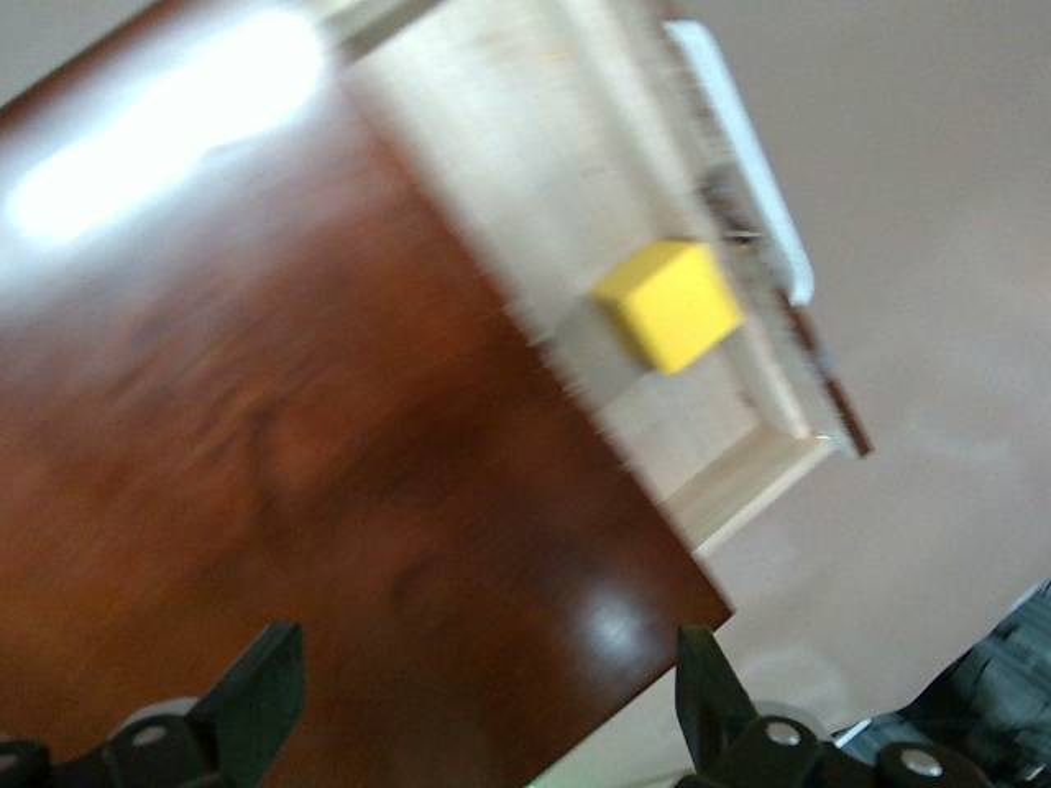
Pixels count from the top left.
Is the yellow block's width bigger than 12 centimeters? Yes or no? no
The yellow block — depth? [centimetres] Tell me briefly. Looks like 32.6 centimeters.
